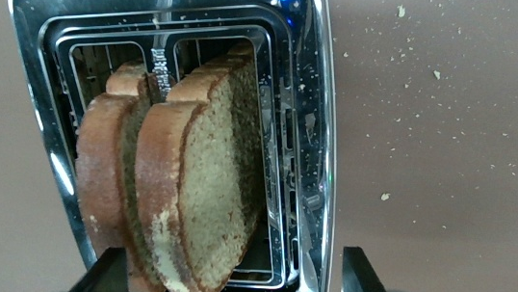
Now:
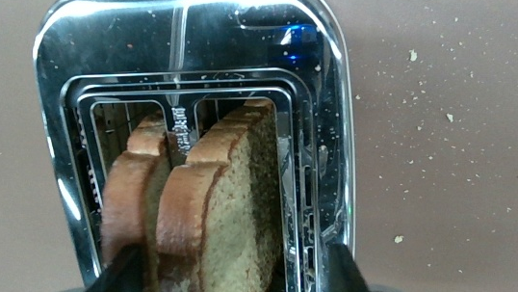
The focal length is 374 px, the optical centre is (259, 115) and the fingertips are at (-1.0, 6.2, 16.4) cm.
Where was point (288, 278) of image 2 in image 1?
[270, 221]
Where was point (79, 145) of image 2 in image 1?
[60, 90]
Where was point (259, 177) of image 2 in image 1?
[242, 124]
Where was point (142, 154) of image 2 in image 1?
[120, 95]
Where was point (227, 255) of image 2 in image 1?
[209, 194]
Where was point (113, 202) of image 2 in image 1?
[88, 138]
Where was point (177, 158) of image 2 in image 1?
[158, 100]
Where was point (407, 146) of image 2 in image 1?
[394, 103]
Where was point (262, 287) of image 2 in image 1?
[246, 232]
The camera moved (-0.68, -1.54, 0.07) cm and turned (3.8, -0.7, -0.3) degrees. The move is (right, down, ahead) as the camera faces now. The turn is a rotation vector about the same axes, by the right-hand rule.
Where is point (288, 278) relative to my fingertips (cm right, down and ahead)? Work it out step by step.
Same point in image 1: (270, 221)
Lens distortion: small
With the camera's turn undone = (270, 221) rotated by (-3.8, 0.7, 0.3) degrees = (274, 248)
Parallax in y = 248 − 278 = -30 px
Pixels from centre = 248 − 115 = 133 px
Depth = (focal length × move down − pixels from centre × move ahead) / parallax = (374 × (-1.54) − 133 × 0.07) / (-30) = (-575.96 − 9.31) / (-30) = -585.27 / (-30) = 19.5 cm
Right of the camera = (x − centre x) × depth / focal length = (288 − 259) × 19.5 / 374 = 1.5 cm
Down from the camera = (y − centre y) × depth / focal length = (278 − 115) × 19.5 / 374 = 8.5 cm
From the fingertips = (right, down, depth) − fingertips = (1.5, 8.5, 19.5) − (-1.0, 6.2, 16.4) = (2.5, 2.3, 3.1) cm
If I closed now, would that point be between the fingertips? no
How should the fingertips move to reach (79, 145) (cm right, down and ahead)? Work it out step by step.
Same point in image 1: (60, 90)
Lens distortion: small
With the camera's turn undone = (60, 90) rotated by (-3.8, 0.7, 0.3) degrees = (66, 114)
Parallax in y = 114 − 145 = -31 px
Pixels from centre = 114 − 115 = -1 px
Depth = (focal length × move down − pixels from centre × move ahead) / parallax = (374 × (-1.54) − (-1) × 0.07) / (-31) = (-575.96 − (-0.07)) / (-31) = -575.89 / (-31) = 18.6 cm
Right of the camera = (x − centre x) × depth / focal length = (79 − 259) × 18.6 / 374 = -9.0 cm
Down from the camera = (y − centre y) × depth / focal length = (145 − 115) × 18.6 / 374 = 1.5 cm
From the fingertips = (right, down, depth) − fingertips = (-9.0, 1.5, 18.6) − (-1.0, 6.2, 16.4) = (-8.0, -4.7, 2.2) cm
If I closed now, would that point be between the fingertips? no
